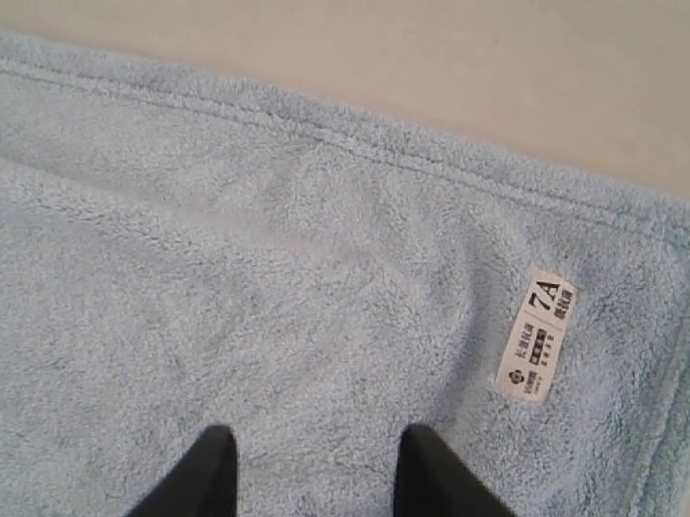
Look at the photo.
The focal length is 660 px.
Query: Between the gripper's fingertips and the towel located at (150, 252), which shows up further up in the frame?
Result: The towel located at (150, 252).
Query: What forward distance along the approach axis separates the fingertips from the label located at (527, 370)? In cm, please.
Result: 13.5 cm.
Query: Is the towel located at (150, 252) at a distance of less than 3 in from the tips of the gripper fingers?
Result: Nope.
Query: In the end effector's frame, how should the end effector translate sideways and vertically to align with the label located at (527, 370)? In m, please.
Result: Right by 0.083 m, then down by 0.048 m.
